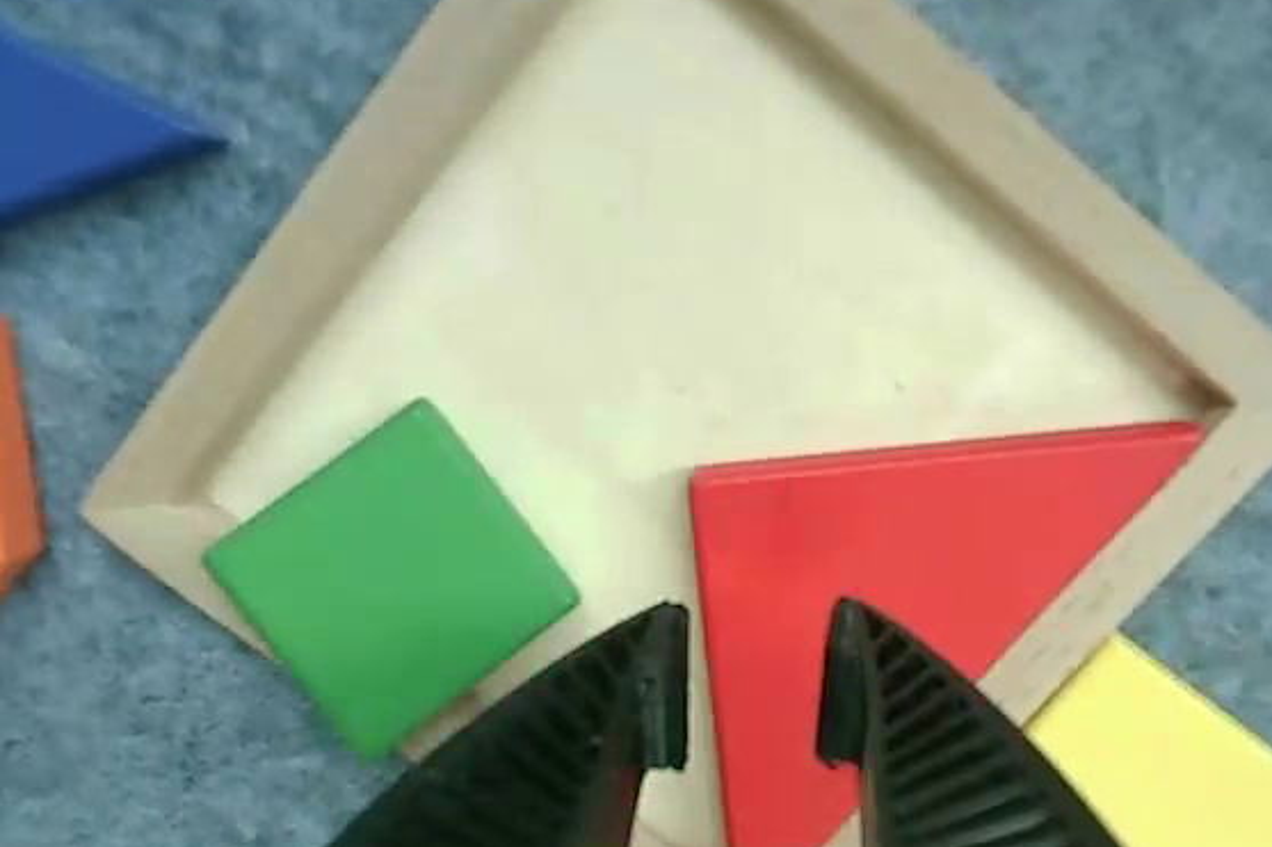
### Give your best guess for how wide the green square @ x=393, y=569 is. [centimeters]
3.7 cm, roughly.

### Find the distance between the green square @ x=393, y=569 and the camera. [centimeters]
Somewhere near 13.7 cm.

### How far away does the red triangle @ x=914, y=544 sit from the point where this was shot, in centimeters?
The camera is 13.9 cm from the red triangle @ x=914, y=544.

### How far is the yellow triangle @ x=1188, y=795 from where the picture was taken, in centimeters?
It's roughly 14.5 cm from the lens.

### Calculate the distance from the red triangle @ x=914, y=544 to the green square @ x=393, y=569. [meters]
Around 0.070 m, point to point.

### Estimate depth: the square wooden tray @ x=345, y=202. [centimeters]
The square wooden tray @ x=345, y=202 sits about 13.4 cm away.

